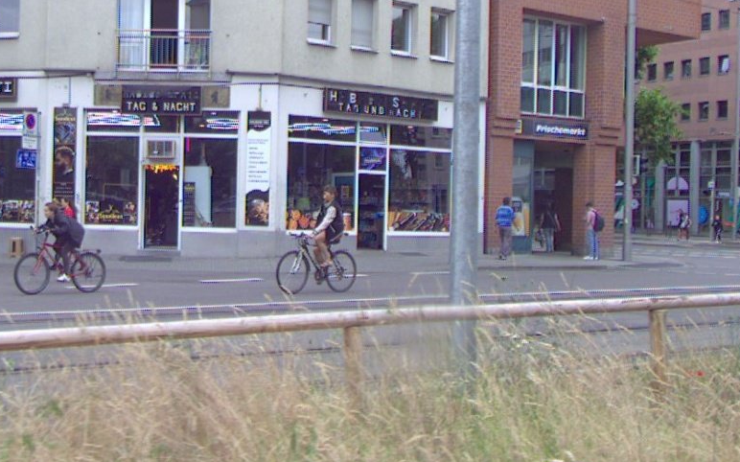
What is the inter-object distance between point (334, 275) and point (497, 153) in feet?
46.1

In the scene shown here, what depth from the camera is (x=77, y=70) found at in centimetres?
2318

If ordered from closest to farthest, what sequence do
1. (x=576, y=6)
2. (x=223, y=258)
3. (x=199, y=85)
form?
(x=223, y=258), (x=199, y=85), (x=576, y=6)

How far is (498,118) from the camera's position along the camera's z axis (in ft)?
97.8

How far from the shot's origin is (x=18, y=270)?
17442 millimetres

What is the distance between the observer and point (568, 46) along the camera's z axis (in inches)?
1503

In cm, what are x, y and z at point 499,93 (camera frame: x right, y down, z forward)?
(374, -400, 2962)

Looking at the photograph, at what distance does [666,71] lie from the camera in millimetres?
77712

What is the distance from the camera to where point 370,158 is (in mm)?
26681

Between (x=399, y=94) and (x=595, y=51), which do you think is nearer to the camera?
(x=399, y=94)

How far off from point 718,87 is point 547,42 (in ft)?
154

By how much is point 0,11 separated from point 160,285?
41.7 ft

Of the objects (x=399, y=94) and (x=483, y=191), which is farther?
(x=483, y=191)

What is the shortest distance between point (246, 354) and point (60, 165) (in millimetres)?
18901

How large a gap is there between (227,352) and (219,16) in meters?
19.2

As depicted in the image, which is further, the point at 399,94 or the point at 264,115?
the point at 399,94

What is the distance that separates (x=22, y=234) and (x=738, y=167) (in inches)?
2422

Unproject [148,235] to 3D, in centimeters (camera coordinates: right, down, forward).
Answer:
(-614, 14, 2550)

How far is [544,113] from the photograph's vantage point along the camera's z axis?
31697 millimetres

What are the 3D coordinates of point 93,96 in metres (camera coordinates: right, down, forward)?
(-7.05, -3.31, 23.28)

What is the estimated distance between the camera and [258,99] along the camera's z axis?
23909 mm

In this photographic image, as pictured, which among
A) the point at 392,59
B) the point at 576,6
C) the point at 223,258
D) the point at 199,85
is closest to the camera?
the point at 223,258

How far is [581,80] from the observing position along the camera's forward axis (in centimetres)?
3283
